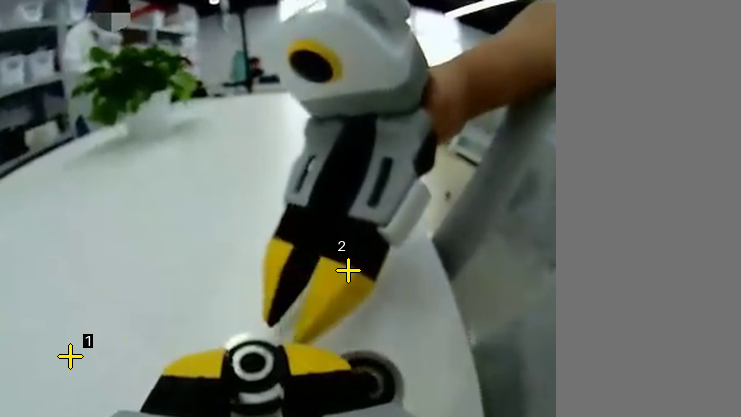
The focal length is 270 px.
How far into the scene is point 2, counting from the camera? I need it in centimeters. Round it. 11
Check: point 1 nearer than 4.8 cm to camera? no
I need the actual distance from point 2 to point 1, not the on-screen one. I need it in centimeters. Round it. 18
